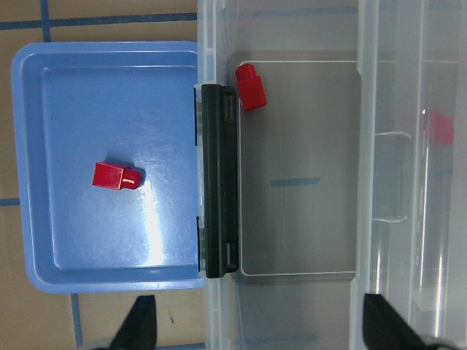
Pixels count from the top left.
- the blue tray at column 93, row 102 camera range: 0.47 meters
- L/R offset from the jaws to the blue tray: 0.21 meters left
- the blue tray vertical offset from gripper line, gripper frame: 0.13 meters up
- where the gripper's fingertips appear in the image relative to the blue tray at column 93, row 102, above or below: below
